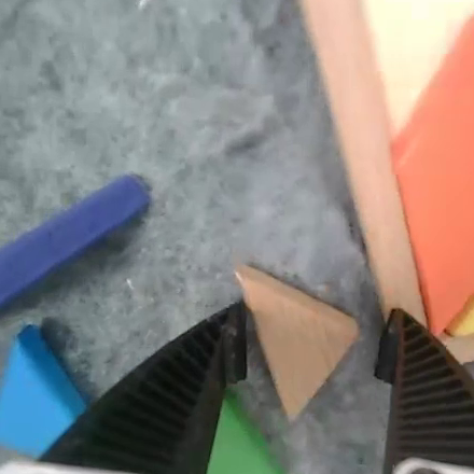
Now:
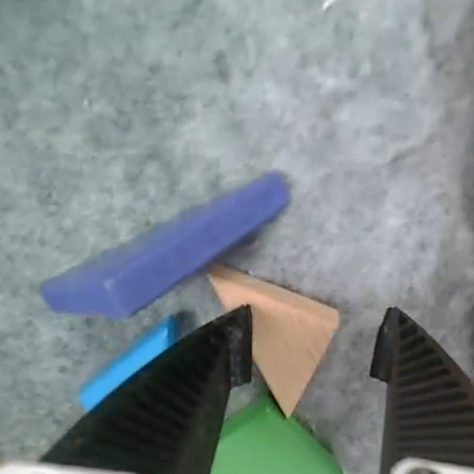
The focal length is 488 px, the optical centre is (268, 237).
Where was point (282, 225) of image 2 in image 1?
[150, 228]
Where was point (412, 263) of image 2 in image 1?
[290, 250]
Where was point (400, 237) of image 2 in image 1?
[272, 226]
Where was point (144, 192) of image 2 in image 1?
[1, 211]
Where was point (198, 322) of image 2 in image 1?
[85, 337]
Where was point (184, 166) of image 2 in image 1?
[36, 180]
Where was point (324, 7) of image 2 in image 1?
[141, 6]
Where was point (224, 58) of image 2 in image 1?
[53, 68]
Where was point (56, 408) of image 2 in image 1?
out of view
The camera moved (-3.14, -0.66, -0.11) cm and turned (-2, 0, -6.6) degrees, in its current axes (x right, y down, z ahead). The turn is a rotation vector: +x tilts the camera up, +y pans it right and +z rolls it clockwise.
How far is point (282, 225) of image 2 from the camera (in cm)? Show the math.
Match in image 1: (150, 228)
Lens distortion: small
Without the rotation = (150, 228) rotated by (2, 0, 6.6) degrees = (153, 197)
Parallax in x = 153 - 282 = -129 px
Pixels from centre = 153 - 268 = -115 px
Depth = (focal length · move right - pixels from centre · move ahead) / parallax = (488 · (-3.14) - (-115) · (-0.11)) / (-129) = (-1532.32 - 12.65) / (-129) = -1544.97 / (-129) = 12.0 cm
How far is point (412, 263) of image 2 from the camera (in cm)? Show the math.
Match in image 1: (290, 250)
Lens distortion: small
Without the rotation = (290, 250) rotated by (2, 0, 6.6) degrees = (289, 235)
Parallax in x = 289 - 412 = -123 px
Pixels from centre = 289 - 268 = 21 px
Depth = (focal length · move right - pixels from centre · move ahead) / parallax = (488 · (-3.14) - 21 · (-0.11)) / (-123) = (-1532.32 - (-2.31)) / (-123) = -1530.01 / (-123) = 12.4 cm
